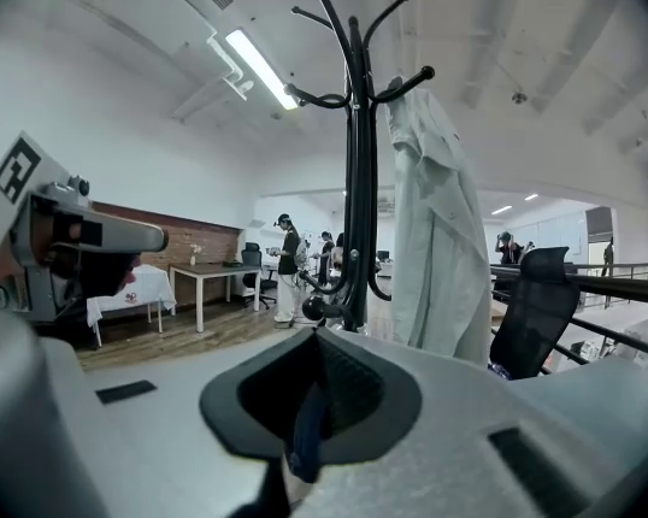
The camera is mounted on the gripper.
<question>Report the depth value at the pole located at [359, 153].</question>
<answer>Around 25.8 cm.</answer>
<question>Compare the depth of point [240, 177] and the garment located at [440, 225]; which is closer to the camera?</question>
<answer>The garment located at [440, 225].</answer>
<question>Which is the closer of the two, point [196, 116] or point [472, 304]?</question>
<answer>Point [472, 304].</answer>
